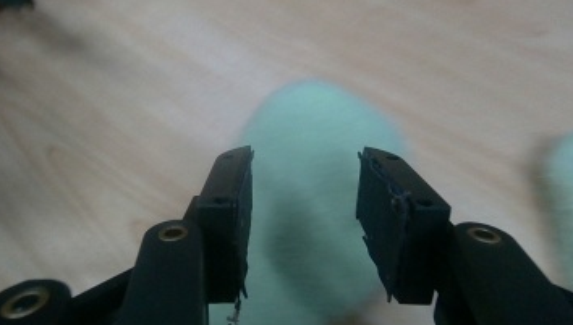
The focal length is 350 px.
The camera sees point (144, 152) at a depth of 16.1 cm.
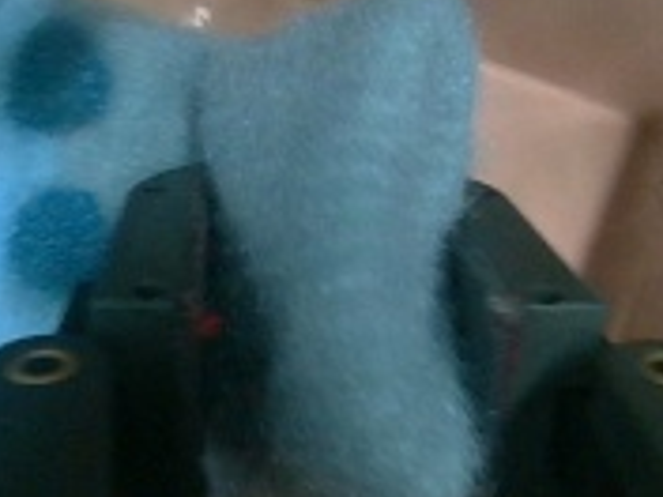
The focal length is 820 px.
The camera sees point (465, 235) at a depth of 8.8 cm.
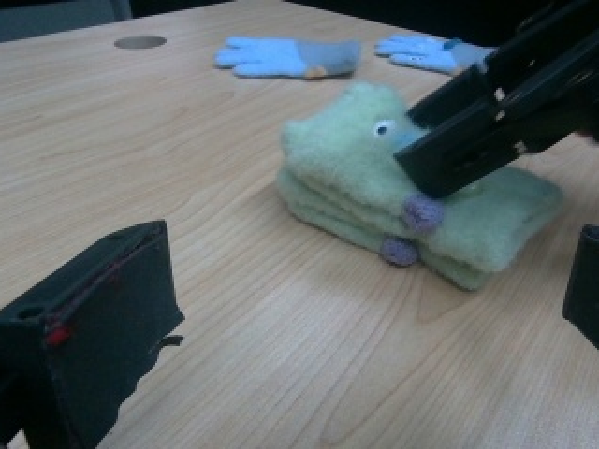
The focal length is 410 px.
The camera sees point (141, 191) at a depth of 22.1 cm.
